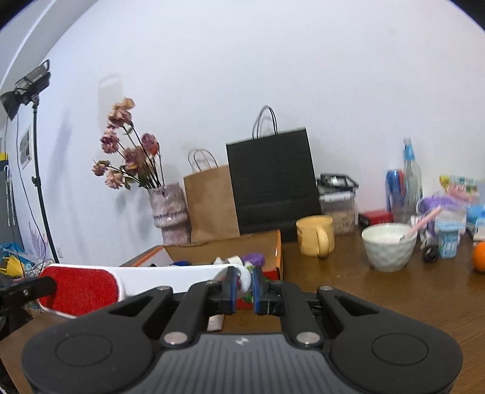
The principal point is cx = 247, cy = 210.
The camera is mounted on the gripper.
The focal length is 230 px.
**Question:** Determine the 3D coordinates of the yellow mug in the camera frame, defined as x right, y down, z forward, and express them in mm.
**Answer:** (162, 26, 503)

